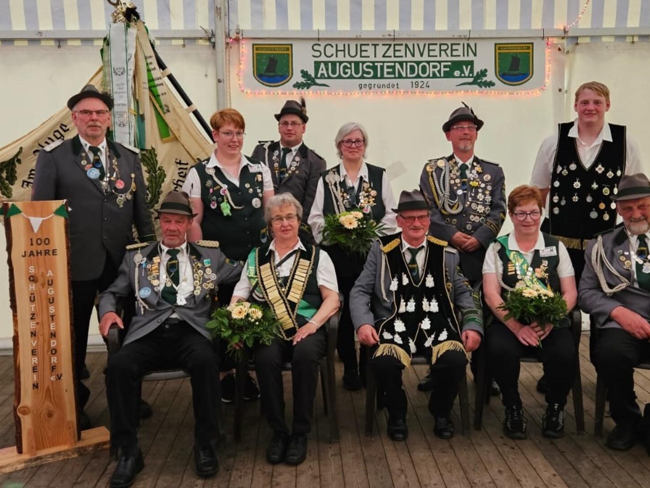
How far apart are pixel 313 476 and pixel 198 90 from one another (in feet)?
10.5

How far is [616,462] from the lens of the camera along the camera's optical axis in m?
3.01

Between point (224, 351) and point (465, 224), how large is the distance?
1.61 m

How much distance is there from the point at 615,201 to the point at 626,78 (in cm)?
214

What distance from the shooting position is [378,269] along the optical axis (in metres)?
3.47

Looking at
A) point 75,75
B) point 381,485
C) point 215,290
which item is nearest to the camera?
point 381,485

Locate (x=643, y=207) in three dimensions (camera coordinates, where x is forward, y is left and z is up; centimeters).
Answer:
(318, -165, 19)

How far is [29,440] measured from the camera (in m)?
3.21

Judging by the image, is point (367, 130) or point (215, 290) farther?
point (367, 130)

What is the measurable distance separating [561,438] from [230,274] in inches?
78.2

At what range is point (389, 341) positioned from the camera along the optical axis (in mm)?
3347

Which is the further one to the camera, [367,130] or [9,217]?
[367,130]

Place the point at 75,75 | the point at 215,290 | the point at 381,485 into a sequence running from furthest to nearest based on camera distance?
the point at 75,75 → the point at 215,290 → the point at 381,485

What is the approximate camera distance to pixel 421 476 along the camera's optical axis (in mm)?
2944

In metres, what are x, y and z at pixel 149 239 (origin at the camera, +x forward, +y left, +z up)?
(3.61, 0.98, 0.03)

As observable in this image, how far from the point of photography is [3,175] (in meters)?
4.23

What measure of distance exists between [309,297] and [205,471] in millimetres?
996

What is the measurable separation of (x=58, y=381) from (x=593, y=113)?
330cm

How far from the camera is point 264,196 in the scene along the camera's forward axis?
149 inches

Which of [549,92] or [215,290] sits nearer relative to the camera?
[215,290]

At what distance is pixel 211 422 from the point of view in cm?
308

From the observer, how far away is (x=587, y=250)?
11.1 feet

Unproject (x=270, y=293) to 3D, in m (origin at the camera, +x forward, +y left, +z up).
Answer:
(3.34, 0.28, -0.26)
